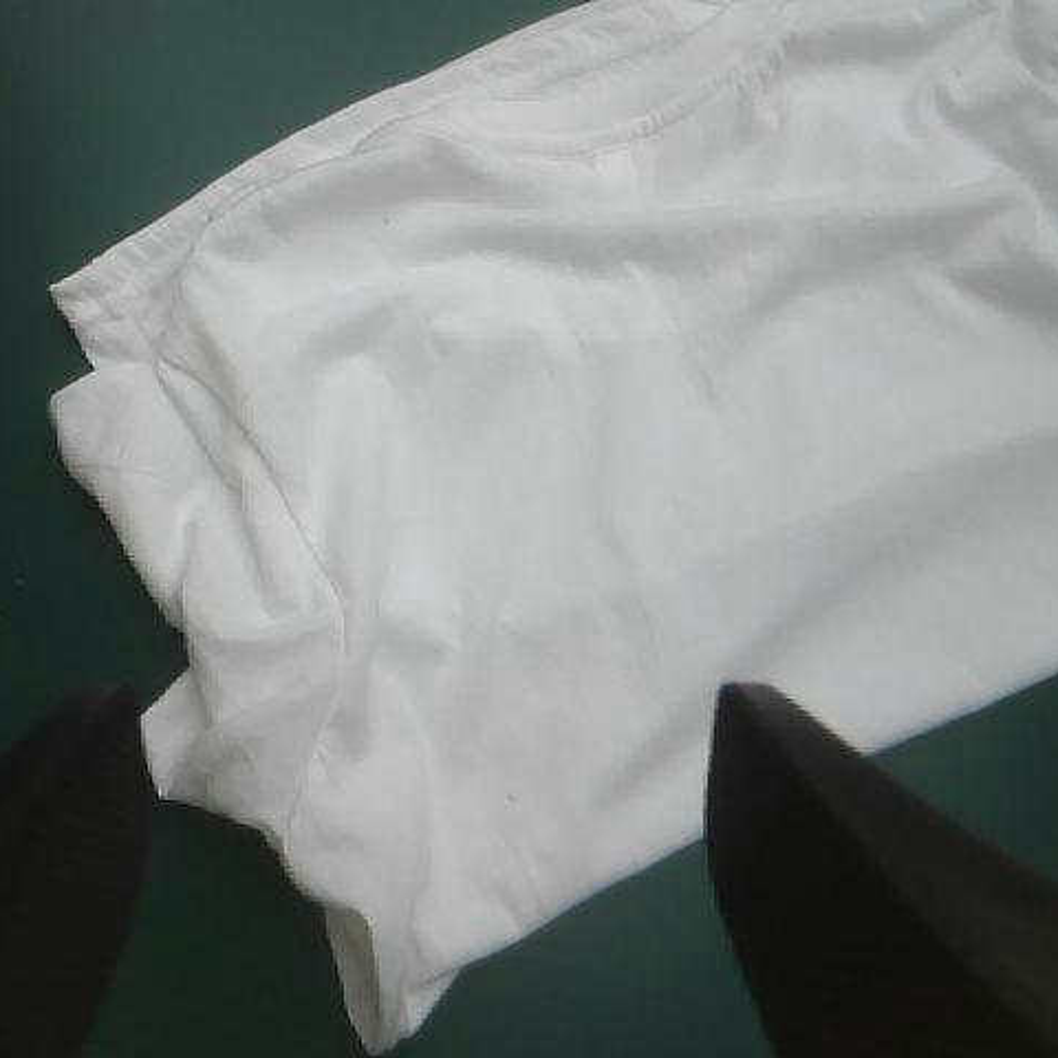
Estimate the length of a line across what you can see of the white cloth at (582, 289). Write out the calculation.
Actual size ≈ 27.6 cm
Endpoints: (457, 61), (813, 708)
Size in the image = √((813 - 457)² + (708 - 61)²) = 738 px
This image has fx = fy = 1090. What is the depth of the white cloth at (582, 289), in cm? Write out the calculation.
Distance = focal length × actual size / size in the image = 1090 × 27.6 / 738 = 40.8 cm
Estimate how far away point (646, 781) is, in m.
0.37
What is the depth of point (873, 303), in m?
0.42
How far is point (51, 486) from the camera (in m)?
0.38
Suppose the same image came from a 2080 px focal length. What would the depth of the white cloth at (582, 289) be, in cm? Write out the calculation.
Distance = focal length × actual size / size in the image = 2080 × 27.6 / 738 = 77.8 cm
